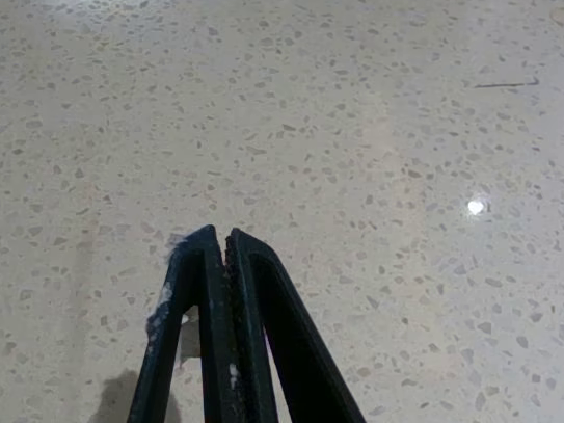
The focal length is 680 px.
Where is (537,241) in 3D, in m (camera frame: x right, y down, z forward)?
(0.081, 0.011, 0.237)

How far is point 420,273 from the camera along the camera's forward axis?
0.223 meters

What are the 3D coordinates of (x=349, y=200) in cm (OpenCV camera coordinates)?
(2.2, -0.4, 23.8)

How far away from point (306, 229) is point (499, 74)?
0.370 ft

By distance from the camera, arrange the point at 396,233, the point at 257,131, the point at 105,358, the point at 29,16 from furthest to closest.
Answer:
1. the point at 29,16
2. the point at 257,131
3. the point at 396,233
4. the point at 105,358

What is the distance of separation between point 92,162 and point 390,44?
0.436 ft

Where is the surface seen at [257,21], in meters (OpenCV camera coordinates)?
(-0.012, -0.079, 0.293)

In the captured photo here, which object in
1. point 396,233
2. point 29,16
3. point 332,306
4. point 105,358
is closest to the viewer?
point 105,358

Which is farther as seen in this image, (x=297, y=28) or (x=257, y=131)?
(x=297, y=28)

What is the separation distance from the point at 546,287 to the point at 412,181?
0.055 metres

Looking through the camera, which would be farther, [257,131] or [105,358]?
[257,131]

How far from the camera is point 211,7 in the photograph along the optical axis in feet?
0.969

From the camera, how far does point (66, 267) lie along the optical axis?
0.205m

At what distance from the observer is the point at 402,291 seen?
0.713ft

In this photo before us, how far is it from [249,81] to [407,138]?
6.3 centimetres

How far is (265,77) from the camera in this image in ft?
0.892

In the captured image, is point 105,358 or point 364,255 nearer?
point 105,358

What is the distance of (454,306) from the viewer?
21.7 cm

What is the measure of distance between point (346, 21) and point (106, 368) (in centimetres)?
18.3

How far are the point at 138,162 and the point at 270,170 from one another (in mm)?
46

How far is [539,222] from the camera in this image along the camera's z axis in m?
0.242

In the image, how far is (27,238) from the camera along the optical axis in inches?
8.28

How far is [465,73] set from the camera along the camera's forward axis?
0.287 metres
